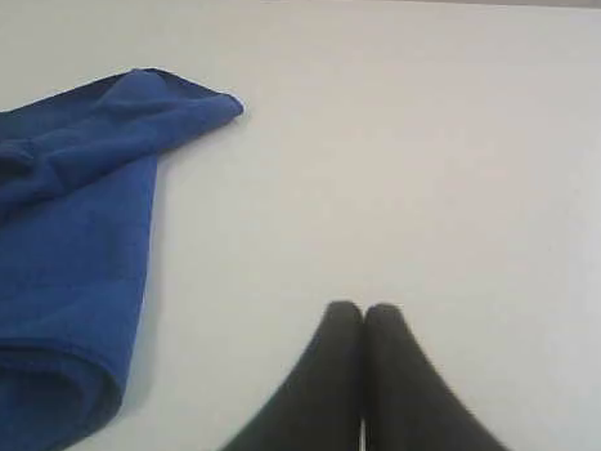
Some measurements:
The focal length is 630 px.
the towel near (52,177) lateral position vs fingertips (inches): 7 left
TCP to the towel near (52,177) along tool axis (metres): 0.27
